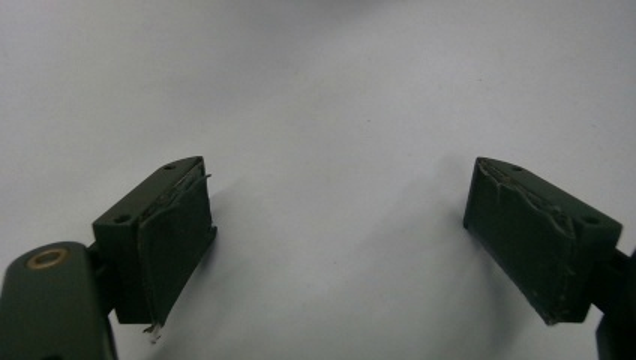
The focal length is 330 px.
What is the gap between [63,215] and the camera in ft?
0.337

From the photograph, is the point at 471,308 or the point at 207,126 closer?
the point at 471,308

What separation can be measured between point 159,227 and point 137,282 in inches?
0.44

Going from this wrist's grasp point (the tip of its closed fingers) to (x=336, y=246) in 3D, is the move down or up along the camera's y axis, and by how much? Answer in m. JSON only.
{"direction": "down", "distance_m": 0.018}

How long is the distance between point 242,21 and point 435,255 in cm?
12.2

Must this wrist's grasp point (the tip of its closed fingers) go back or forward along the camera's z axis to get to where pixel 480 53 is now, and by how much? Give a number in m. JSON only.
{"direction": "forward", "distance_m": 0.023}

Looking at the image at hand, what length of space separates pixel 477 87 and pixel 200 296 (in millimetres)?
123

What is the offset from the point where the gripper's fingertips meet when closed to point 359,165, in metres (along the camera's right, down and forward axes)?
(0.004, -0.007, 0.000)

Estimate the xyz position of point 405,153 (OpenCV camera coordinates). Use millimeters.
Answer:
(31, -9, 114)

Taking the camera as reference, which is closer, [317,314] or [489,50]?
[317,314]

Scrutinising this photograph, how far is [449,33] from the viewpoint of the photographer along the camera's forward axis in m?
0.139

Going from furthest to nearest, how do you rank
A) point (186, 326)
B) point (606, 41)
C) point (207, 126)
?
point (606, 41) → point (207, 126) → point (186, 326)

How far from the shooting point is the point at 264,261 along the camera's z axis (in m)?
0.097

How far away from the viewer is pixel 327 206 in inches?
4.13

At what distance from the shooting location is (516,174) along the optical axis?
0.079 m

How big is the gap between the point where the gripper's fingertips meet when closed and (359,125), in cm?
2.4

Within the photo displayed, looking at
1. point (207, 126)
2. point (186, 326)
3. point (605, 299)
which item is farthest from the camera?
point (207, 126)

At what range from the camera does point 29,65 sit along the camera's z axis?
129 mm

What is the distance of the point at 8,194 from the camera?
4.15 inches

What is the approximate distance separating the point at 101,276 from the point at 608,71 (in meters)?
0.184

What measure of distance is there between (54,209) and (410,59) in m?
0.139

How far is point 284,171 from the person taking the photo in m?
0.110

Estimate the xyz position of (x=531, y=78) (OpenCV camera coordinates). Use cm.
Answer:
(8.5, -4.1, 12.9)

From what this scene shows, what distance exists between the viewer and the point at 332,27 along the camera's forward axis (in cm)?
14.0

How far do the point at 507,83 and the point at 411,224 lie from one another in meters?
0.074

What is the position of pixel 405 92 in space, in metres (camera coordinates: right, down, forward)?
(0.034, -0.034, 0.125)
